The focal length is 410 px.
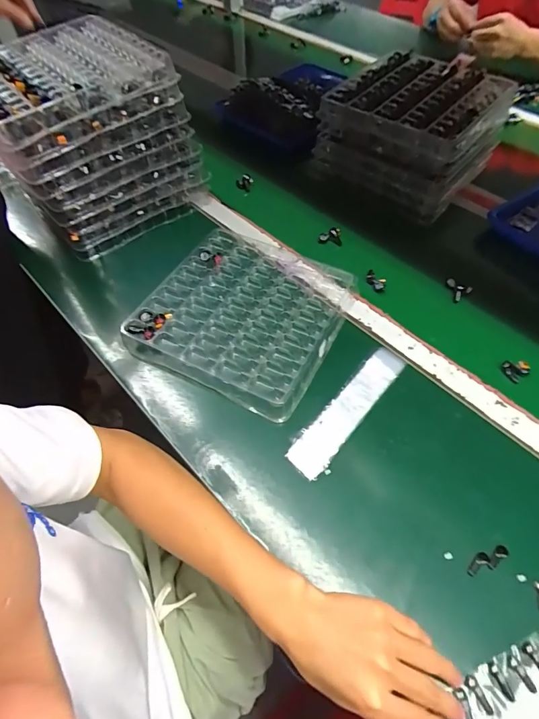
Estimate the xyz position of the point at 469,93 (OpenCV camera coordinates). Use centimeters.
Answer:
(34.5, -45.9, 70.0)

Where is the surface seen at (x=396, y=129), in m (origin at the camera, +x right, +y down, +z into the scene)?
(0.208, -0.375, 0.663)

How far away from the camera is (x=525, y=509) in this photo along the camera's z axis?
42.8 centimetres

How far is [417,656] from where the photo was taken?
12.75 inches

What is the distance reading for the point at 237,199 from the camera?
2.544 ft

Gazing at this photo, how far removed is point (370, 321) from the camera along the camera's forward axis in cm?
58.7

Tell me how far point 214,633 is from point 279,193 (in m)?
0.689

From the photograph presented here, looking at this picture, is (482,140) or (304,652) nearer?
(304,652)

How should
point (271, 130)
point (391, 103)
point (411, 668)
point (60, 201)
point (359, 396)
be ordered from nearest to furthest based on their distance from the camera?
point (411, 668), point (359, 396), point (60, 201), point (391, 103), point (271, 130)

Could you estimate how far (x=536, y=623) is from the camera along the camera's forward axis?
0.370 m

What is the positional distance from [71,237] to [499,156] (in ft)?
4.041

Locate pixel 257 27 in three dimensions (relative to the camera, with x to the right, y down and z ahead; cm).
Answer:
(-3.8, -100.3, 122.6)

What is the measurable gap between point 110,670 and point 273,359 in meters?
0.348

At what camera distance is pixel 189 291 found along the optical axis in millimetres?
591

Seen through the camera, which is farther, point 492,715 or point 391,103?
point 391,103

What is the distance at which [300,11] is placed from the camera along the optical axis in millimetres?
1334

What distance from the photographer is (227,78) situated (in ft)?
3.347

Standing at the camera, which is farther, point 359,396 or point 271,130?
point 271,130

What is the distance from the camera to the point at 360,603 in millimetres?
342

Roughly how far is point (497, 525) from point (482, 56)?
3.738 ft

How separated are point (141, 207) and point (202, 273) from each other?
16.8 centimetres

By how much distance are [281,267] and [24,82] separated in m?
0.413

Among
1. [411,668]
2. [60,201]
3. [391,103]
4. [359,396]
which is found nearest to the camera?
[411,668]
